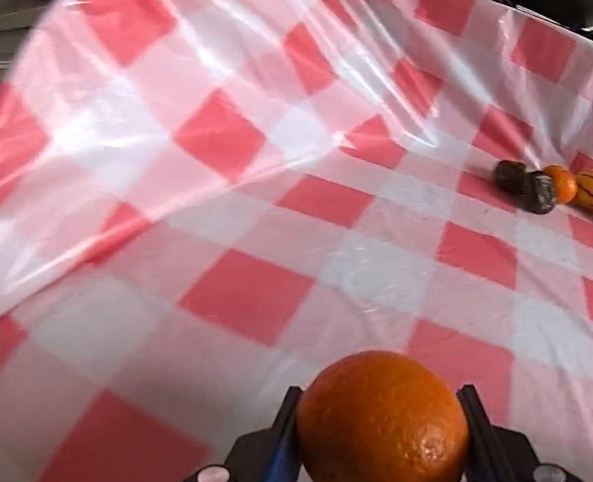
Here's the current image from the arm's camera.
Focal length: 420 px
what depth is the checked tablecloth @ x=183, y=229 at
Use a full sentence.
The range from the camera to the checked tablecloth @ x=183, y=229 is 25.4 centimetres.

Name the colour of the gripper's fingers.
Black

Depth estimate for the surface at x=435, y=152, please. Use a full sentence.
By my estimate, the surface at x=435, y=152 is 40.1 centimetres from the camera.

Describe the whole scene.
A black gripper holds a round orange fruit over a shiny red and white checked cover. The cover is raised and creased toward the back and left. At the right, two dark wrinkled objects sit beside a small orange one and a yellowish object cut off by the edge of the photo.

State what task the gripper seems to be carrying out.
Picking up or moving a fruit

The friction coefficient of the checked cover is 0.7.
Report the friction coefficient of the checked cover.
0.7

